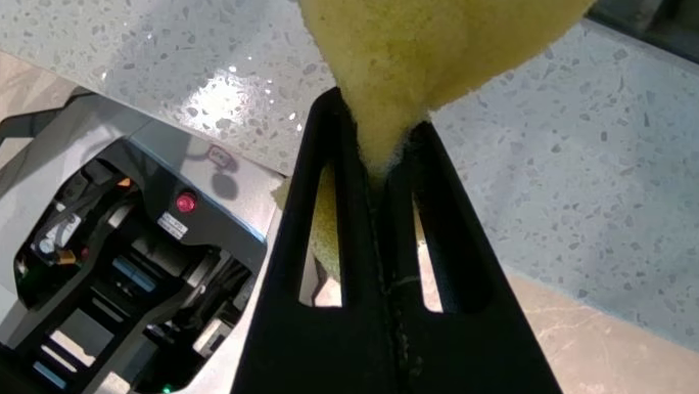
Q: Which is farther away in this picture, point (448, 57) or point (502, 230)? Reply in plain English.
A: It's point (502, 230).
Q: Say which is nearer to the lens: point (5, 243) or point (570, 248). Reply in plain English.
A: Pretty sure it's point (570, 248).
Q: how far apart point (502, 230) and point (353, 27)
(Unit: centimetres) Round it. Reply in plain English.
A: 18 cm or so.
